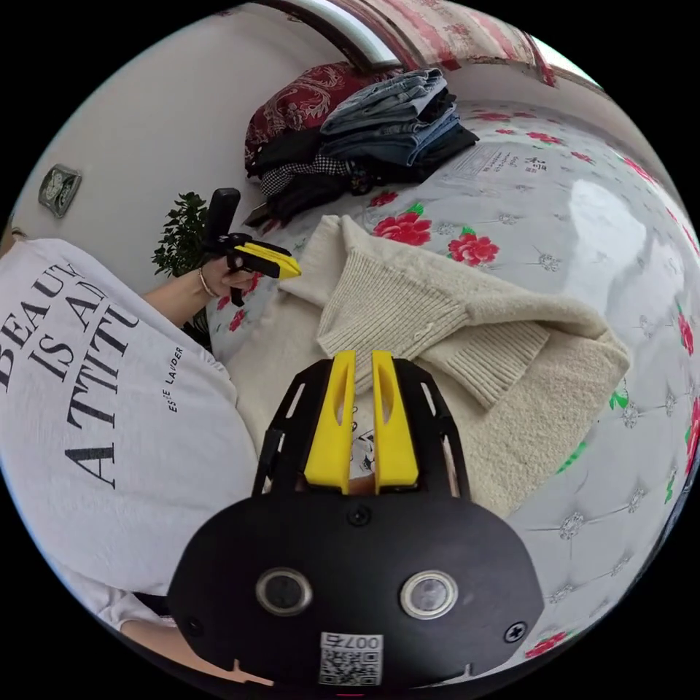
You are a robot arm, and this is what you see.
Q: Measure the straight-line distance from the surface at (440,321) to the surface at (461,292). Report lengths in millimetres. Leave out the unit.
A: 42
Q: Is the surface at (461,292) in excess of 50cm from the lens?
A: No.
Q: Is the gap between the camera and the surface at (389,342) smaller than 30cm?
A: Yes.
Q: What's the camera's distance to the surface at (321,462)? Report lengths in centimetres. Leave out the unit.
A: 6.3
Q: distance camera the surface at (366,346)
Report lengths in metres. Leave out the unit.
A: 0.231
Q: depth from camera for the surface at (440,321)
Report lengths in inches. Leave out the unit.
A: 7.8
